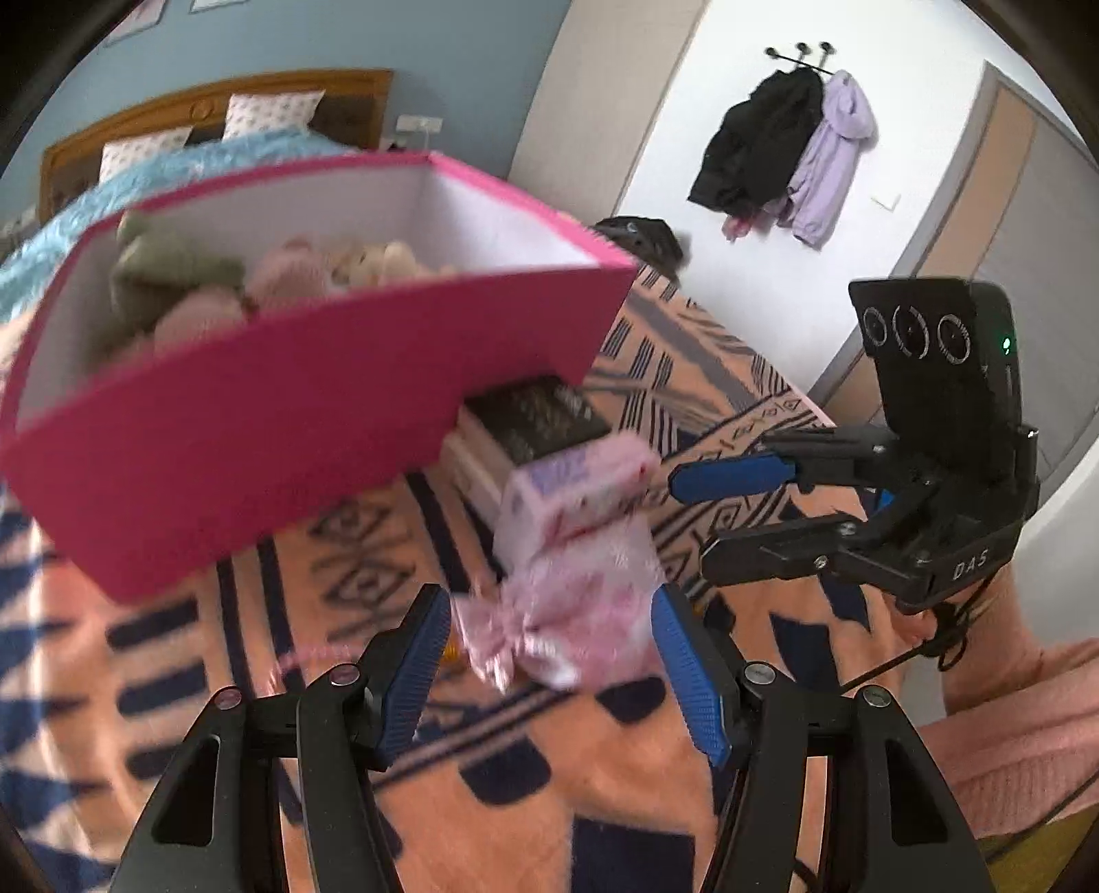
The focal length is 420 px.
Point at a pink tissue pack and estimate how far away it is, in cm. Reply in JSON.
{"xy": [582, 488], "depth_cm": 16.3}
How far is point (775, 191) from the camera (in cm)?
96.5
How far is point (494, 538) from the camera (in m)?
0.188
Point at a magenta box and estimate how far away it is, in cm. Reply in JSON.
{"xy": [265, 407], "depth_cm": 11.3}
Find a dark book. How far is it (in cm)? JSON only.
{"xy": [513, 426], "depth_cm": 18.5}
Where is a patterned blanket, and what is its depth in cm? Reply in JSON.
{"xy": [524, 788], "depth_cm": 13.0}
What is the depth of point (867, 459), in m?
0.155
